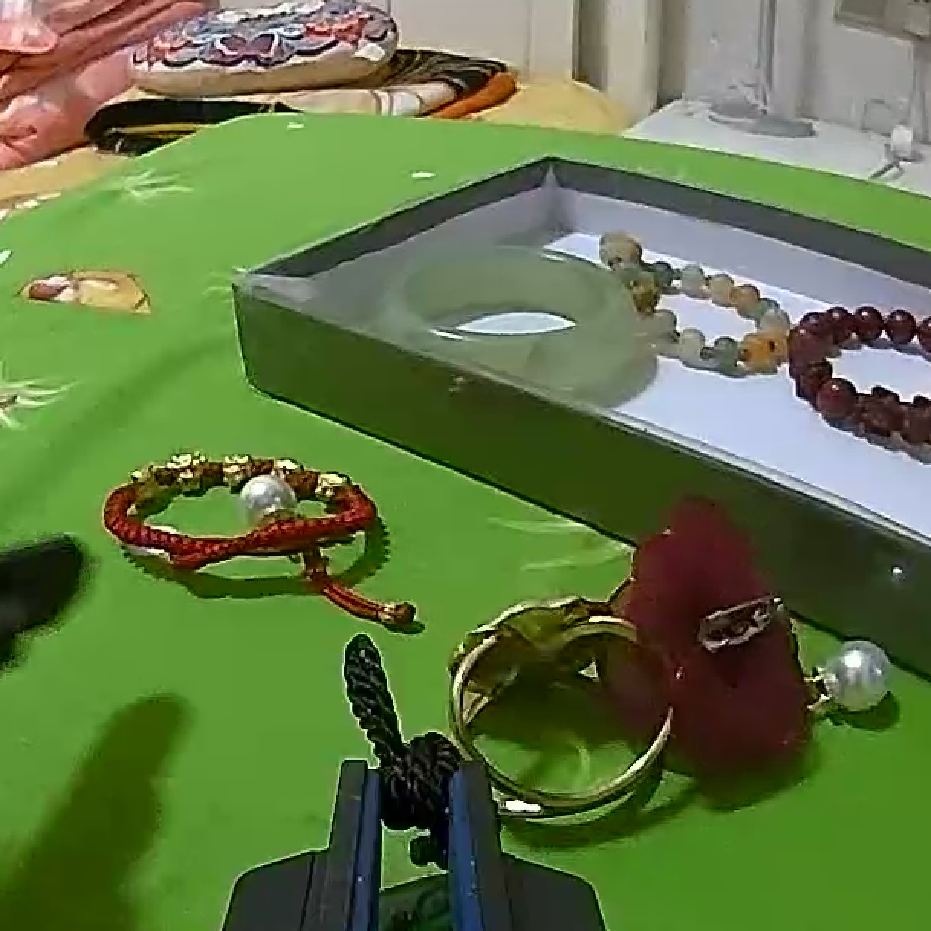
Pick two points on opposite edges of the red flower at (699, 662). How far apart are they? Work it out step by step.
Actual size ~ 4.5 cm
Opposite edges: (667, 522), (725, 772)
Apparent size = sqrt((725 - 667)**2 + (772 - 522)**2) = 257 px
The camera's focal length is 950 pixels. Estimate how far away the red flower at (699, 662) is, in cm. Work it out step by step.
Depth = focal length * actual size / apparent size = 950 * 4.5 / 257 = 16.6 cm
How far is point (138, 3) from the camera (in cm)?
133.9
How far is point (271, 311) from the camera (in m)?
0.25
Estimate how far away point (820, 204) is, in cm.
41.1
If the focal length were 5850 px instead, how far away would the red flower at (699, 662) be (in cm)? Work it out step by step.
Depth = focal length * actual size / apparent size = 5850 * 4.5 / 257 = 102.4 cm
